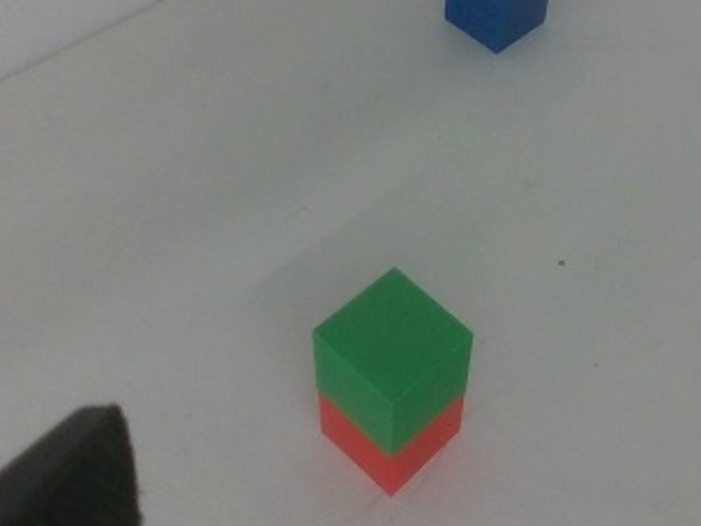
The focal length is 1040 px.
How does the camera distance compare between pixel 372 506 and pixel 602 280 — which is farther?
pixel 602 280

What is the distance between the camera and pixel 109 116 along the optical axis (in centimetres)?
70.3

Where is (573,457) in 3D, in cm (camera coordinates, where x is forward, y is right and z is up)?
(53.1, 11.4, -10.0)

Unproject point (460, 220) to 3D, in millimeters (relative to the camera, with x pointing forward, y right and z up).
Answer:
(631, 67, 26)

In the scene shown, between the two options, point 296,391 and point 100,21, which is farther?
point 100,21

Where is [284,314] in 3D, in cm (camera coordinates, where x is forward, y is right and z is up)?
(59.8, -3.7, -2.9)

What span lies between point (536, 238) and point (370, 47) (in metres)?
0.20

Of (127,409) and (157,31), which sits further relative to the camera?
(157,31)

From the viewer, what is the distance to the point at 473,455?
1.758ft

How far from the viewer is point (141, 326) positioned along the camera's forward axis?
23.65 inches

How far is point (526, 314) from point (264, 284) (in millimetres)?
153

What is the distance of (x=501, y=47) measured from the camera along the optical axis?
712mm

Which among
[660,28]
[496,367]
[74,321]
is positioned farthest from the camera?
[660,28]

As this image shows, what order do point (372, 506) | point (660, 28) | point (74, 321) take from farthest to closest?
point (660, 28) → point (74, 321) → point (372, 506)

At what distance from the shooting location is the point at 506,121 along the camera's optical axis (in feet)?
2.23

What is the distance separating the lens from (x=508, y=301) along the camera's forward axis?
59.2cm

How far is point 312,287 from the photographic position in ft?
2.00

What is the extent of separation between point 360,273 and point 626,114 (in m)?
0.21

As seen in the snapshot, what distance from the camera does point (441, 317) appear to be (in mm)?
448

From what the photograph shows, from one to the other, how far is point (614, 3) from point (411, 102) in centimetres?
17.9

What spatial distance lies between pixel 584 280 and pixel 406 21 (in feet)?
0.83

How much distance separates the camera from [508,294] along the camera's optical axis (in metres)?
0.59

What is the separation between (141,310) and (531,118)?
0.28m
